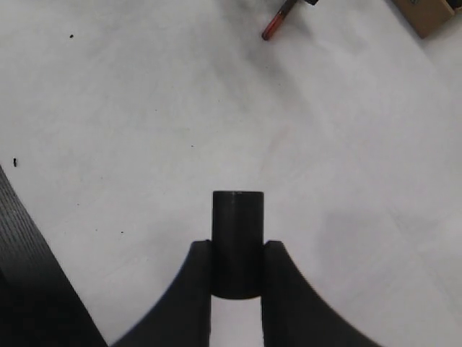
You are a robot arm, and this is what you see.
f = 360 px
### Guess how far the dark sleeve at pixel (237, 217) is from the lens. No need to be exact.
11 centimeters

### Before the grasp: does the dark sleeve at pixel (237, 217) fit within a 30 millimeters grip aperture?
yes

